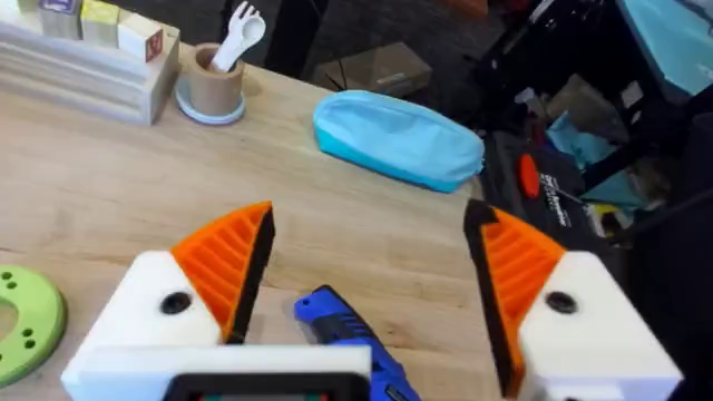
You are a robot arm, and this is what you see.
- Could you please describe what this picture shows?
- A gripper with two orange-padded fingers is held over a tabletop with a light-blue pouch, a blue tool, a small cup holding white utensils, some blocks and part of a green ring-shaped object.
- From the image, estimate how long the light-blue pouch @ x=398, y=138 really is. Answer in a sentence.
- From one end to the other, the light-blue pouch @ x=398, y=138 is roughly 240 mm.
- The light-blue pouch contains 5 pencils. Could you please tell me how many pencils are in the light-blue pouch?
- The light-blue pouch contains 5 pencils.
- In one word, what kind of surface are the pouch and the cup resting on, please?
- Table
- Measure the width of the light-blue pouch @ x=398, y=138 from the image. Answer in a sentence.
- The physical width of the light-blue pouch @ x=398, y=138 comes out to 101 mm.
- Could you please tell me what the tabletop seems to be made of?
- Light-coloured wood
